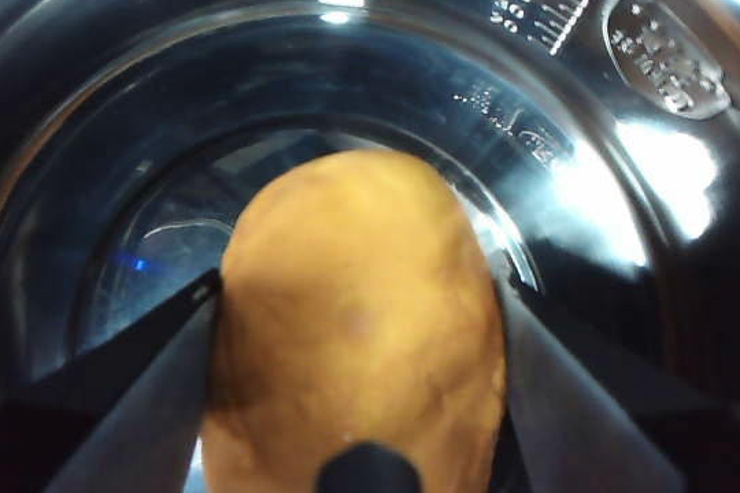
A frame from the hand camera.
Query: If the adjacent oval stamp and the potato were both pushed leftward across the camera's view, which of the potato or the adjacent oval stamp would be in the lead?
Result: the potato
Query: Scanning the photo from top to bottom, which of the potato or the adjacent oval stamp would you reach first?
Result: the adjacent oval stamp
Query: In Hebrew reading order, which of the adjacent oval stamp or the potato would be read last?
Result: the potato
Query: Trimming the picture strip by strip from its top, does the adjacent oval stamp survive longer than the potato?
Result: no
